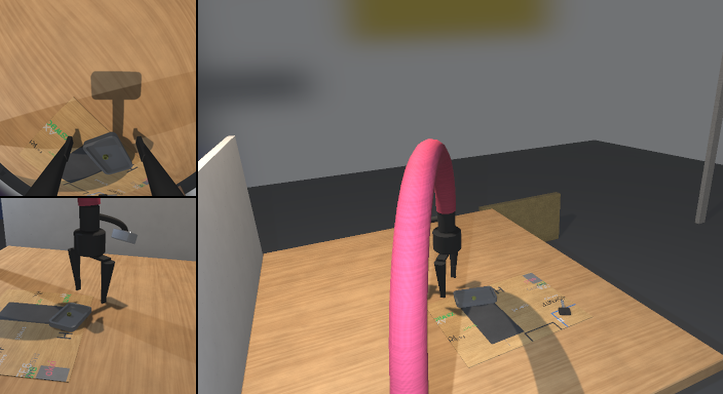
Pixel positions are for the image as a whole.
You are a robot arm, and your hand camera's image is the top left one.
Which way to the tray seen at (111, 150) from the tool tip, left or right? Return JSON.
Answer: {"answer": "right"}
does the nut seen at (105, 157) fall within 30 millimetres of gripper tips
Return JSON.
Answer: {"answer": false}
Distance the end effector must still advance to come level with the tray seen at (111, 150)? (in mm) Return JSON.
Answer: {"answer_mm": 27}
